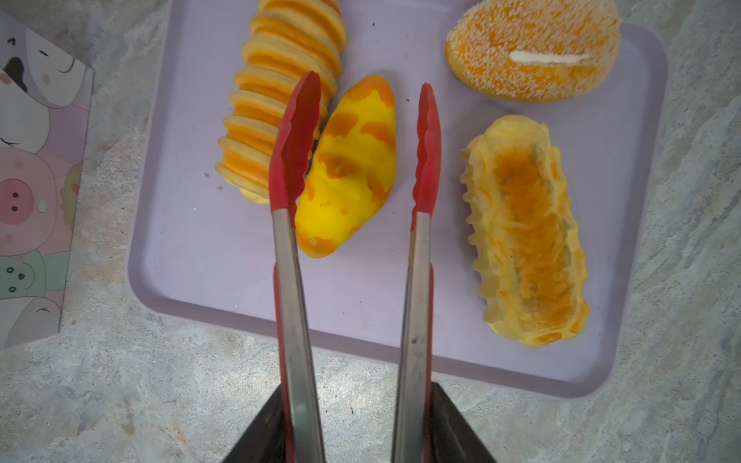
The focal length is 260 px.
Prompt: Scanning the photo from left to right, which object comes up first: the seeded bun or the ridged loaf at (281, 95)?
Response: the ridged loaf

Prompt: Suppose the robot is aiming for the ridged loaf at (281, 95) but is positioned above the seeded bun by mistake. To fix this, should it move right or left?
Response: left

